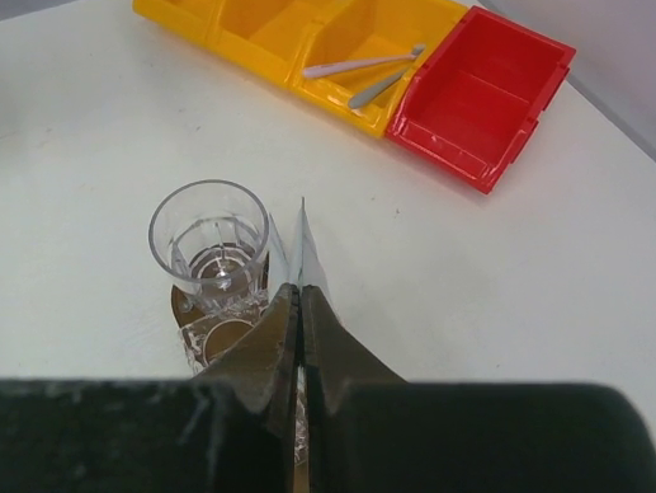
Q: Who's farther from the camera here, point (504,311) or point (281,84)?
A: Point (281,84)
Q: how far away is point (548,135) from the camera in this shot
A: 56.4cm
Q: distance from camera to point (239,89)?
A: 57.1cm
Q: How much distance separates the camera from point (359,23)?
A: 58.1cm
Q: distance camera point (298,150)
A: 53.0cm
